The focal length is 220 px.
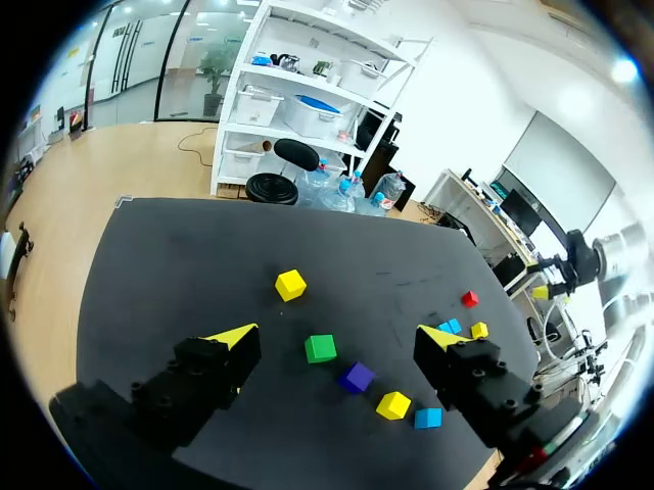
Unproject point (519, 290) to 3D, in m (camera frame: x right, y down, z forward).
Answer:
(1.906, 0.426, 1.610)

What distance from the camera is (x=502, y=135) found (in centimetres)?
195.9

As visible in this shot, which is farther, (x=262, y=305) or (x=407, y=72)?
(x=407, y=72)

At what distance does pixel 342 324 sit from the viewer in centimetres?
31.3

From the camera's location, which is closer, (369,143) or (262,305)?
(262,305)

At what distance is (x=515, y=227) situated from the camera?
73.56 inches

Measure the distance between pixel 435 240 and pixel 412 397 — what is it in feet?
1.689

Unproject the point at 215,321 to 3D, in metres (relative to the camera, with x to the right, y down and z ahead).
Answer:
(-0.155, 0.091, 0.232)

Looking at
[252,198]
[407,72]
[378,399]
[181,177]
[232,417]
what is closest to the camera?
[232,417]

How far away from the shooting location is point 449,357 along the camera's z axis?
0.230 ft

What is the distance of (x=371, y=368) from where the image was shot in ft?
0.911

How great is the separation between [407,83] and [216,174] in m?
1.528

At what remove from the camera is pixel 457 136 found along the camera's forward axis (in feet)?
6.634

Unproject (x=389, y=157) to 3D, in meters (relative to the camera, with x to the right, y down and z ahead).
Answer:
(0.497, -0.862, 1.845)

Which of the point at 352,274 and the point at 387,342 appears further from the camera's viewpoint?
the point at 352,274

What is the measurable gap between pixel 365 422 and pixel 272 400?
12.5cm

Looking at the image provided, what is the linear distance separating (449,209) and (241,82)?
3169 millimetres

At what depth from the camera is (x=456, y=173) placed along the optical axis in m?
2.473

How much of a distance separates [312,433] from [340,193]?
1.279 meters

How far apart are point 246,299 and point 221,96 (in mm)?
3225

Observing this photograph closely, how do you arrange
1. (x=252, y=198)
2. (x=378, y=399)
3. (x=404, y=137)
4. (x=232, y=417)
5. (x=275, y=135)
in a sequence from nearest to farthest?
(x=232, y=417), (x=378, y=399), (x=252, y=198), (x=275, y=135), (x=404, y=137)

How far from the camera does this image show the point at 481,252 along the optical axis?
2.554m

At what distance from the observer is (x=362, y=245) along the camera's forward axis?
18.28 inches
